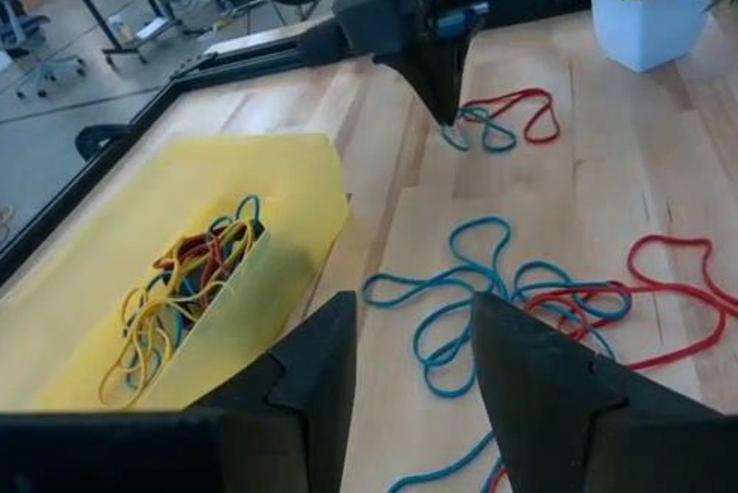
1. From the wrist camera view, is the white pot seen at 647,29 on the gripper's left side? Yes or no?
no
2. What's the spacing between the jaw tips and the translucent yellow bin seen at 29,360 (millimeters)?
362 mm
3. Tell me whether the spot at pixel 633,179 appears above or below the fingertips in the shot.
above
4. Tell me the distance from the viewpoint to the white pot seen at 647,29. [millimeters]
382 mm
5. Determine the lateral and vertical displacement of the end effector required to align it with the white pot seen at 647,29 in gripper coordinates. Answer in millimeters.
right 208 mm, then up 73 mm
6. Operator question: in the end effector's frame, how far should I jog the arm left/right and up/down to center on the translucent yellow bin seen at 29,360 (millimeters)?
left 260 mm, then down 155 mm
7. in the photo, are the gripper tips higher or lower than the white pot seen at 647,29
lower
